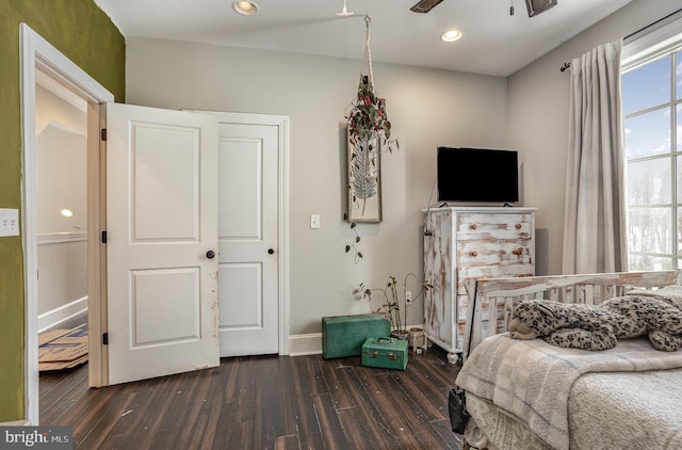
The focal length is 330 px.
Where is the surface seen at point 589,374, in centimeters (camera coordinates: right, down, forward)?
(84, 51, 113)

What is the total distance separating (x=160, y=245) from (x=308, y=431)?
64.3 inches

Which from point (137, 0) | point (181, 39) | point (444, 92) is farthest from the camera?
point (444, 92)

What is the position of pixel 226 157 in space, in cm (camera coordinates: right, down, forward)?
(-95, -56, 277)

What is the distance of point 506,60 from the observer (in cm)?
304

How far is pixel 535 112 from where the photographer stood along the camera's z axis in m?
3.06

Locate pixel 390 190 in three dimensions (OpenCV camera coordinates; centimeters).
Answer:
(46, -32, 312)

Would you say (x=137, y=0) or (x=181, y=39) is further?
(x=181, y=39)

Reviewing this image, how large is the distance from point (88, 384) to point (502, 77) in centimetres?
440

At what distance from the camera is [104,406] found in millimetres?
2066

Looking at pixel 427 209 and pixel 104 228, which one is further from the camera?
pixel 427 209

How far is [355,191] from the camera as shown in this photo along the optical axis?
296 centimetres

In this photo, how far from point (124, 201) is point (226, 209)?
71 centimetres

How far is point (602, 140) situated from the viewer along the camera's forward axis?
230 centimetres

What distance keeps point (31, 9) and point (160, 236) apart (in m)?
1.42

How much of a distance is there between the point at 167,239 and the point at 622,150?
3.21 metres

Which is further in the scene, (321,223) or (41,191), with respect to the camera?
(41,191)

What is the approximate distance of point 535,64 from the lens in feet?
9.98

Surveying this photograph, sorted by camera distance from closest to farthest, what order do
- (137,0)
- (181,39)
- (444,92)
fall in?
(137,0) < (181,39) < (444,92)

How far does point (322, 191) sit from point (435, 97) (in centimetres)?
144

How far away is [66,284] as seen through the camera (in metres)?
3.93

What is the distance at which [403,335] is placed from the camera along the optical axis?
9.62 feet

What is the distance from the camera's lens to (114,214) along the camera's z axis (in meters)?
2.33
